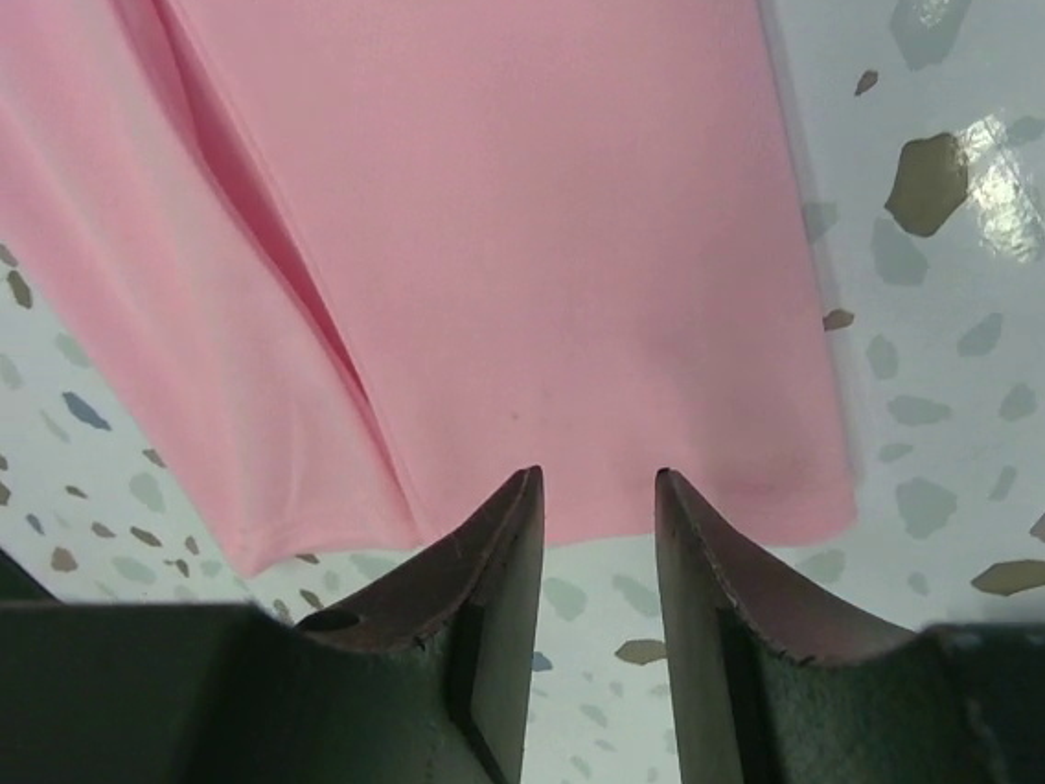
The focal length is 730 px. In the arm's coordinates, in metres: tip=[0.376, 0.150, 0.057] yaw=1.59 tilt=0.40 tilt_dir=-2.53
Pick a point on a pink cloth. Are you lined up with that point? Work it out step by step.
Pink cloth: at (398, 225)
Where the gripper would land: (641, 368)
Offset right in the picture ≈ -0.065 m
Offset up in the picture ≈ 0.033 m
Picture right, in the arm's axes = (cos(yaw), sin(yaw)) = (cos(1.59), sin(1.59)) = (-0.019, 1.000)
Picture up, in the arm's axes = (-sin(yaw), cos(yaw)) = (-1.000, -0.019)
Move = offset right × picture right + offset up × picture up = -0.065 × (-0.019, 1.000) + 0.033 × (-1.000, -0.019) = (-0.032, -0.066) m
Goal = tip + move = (0.376, 0.150) + (-0.032, -0.066) = (0.344, 0.084) m
Distance to move = √((-0.032)² + (-0.066)²) = 0.073 m
Lined up (within 0.02 m)? 0.073 ≥ 0.02, so no
